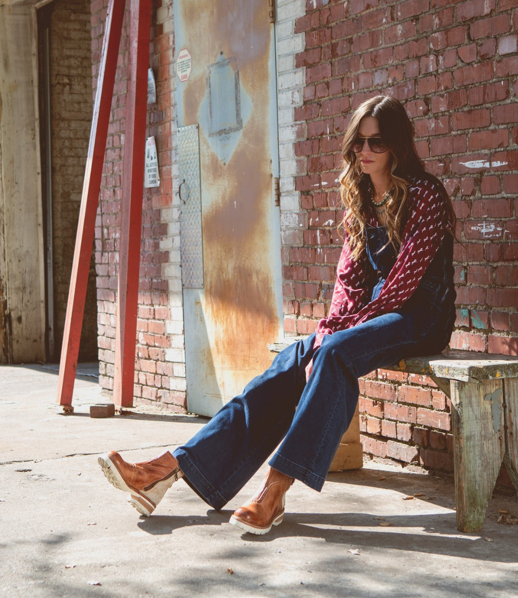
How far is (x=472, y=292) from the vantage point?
369 centimetres

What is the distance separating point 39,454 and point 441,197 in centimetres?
244

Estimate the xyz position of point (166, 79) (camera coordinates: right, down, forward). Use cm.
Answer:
(-60, -142, 576)

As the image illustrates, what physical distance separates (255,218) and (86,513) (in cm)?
212

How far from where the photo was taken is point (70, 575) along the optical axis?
272 centimetres

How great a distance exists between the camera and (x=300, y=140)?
4.60 metres

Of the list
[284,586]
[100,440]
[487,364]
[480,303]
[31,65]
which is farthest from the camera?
[31,65]

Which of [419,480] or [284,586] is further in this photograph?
[419,480]

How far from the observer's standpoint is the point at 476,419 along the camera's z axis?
3.09m

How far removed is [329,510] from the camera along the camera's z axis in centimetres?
343

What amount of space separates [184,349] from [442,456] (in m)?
2.23

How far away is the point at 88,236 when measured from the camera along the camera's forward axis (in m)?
5.97

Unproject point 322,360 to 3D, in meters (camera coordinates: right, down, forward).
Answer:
(0.22, 0.21, 3.08)

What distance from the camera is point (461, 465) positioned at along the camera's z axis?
10.0ft

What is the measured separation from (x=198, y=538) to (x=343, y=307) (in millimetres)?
1069

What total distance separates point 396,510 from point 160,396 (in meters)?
2.81

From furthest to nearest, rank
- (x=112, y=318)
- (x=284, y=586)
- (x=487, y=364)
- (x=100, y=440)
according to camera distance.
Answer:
(x=112, y=318) > (x=100, y=440) > (x=487, y=364) > (x=284, y=586)

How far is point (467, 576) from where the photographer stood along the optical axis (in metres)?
2.66

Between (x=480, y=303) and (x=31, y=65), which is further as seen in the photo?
(x=31, y=65)

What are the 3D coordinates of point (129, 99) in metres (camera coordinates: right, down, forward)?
(-0.85, -1.31, 5.85)

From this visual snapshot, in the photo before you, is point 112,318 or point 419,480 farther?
point 112,318

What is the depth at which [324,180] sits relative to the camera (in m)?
4.46

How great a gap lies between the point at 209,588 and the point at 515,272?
1739 millimetres
